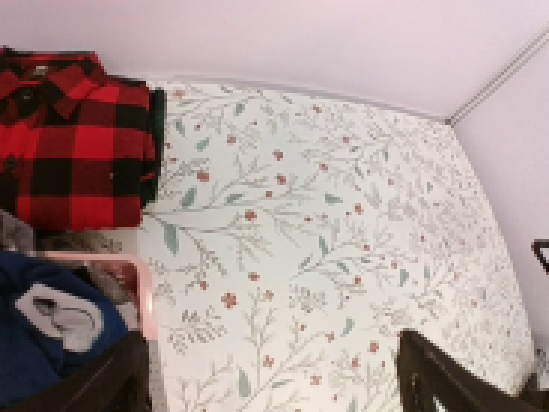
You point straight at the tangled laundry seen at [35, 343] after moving 6.3 in left and 2.3 in down.
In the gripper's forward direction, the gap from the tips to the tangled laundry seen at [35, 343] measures 0.8 in.
